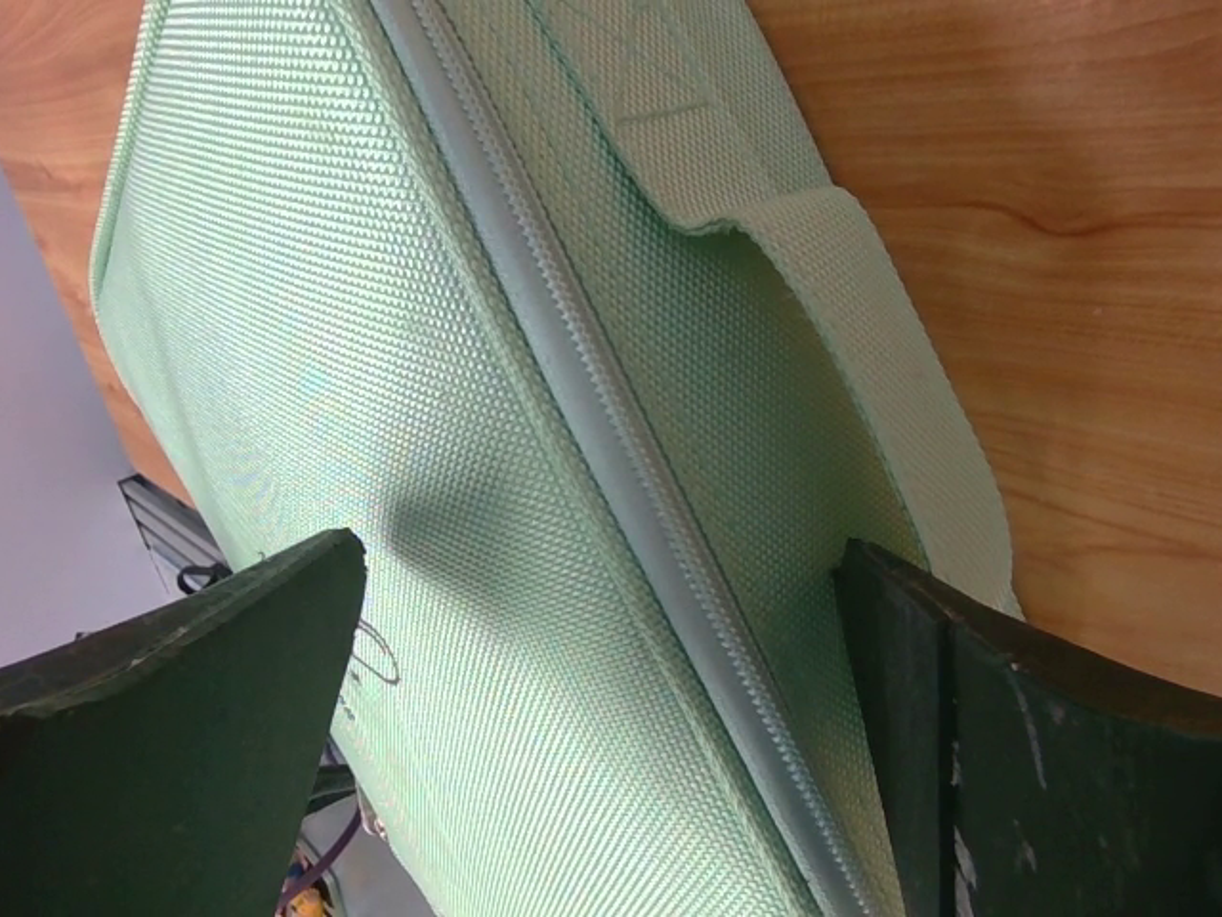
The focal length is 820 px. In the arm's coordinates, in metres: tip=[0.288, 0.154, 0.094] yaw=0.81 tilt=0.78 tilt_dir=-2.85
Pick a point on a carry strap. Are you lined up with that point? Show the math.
Carry strap: pixel (808, 228)
Spot straight below the gripper: (596, 553)
Offset right in the image ≈ 0.020 m
Offset up in the image ≈ 0.056 m
Image right, in the arm's axes = (cos(yaw), sin(yaw)) = (cos(0.81), sin(0.81)) = (0.689, 0.724)
Image up, in the arm's axes = (-sin(yaw), cos(yaw)) = (-0.724, 0.689)
Move = offset right × image right + offset up × image up = 0.020 × (0.689, 0.724) + 0.056 × (-0.724, 0.689) = (-0.027, 0.053) m
Goal = tip + move = (0.288, 0.154) + (-0.027, 0.053) = (0.261, 0.207) m
Distance to move = √((-0.027)² + 0.053²) = 0.059 m
Lined up (within 0.02 m)? 0.059 ≥ 0.02, so no
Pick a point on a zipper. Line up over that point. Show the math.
Zipper: pixel (611, 434)
Spot straight below the gripper: (596, 553)
Offset right in the image ≈ 0.015 m
Offset up in the image ≈ 0.035 m
Image right, in the arm's axes = (cos(yaw), sin(yaw)) = (cos(0.81), sin(0.81)) = (0.689, 0.724)
Image up, in the arm's axes = (-sin(yaw), cos(yaw)) = (-0.724, 0.689)
Move = offset right × image right + offset up × image up = 0.015 × (0.689, 0.724) + 0.035 × (-0.724, 0.689) = (-0.015, 0.035) m
Goal = tip + move = (0.288, 0.154) + (-0.015, 0.035) = (0.273, 0.189) m
Distance to move = √((-0.015)² + 0.035²) = 0.038 m
Already lined up (within 0.02 m)? 0.038 ≥ 0.02, so no
